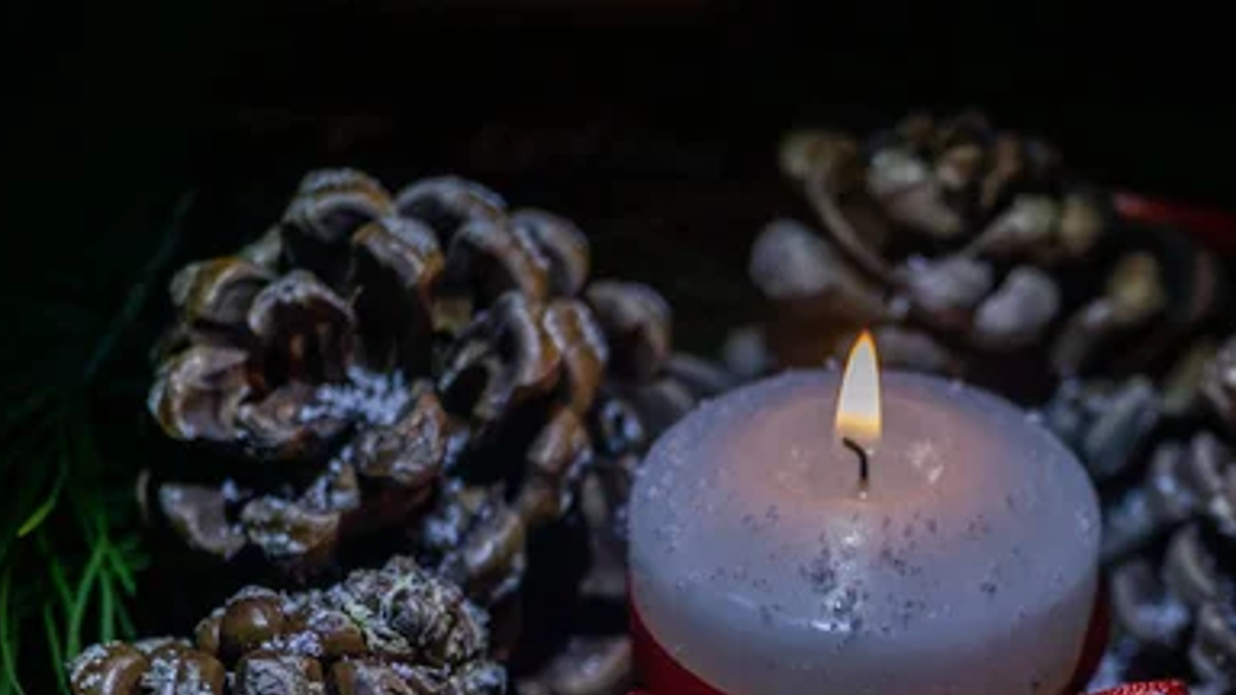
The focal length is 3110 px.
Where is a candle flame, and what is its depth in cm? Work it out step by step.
Pixel: (861, 397)
Edge pixels: (854, 448), (864, 333)
Span in the image = sqrt((864 - 854)^2 + (448 - 333)^2) = 115 px
Actual span: about 1.4 cm
Distance from the camera = focal length * actual span / span in the image = 3110 * 1.4 / 115 = 37.9 cm
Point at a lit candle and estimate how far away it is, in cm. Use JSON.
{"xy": [870, 583], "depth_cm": 35.6}
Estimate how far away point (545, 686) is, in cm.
39.4
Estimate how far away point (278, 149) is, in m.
0.44
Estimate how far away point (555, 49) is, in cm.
45.1
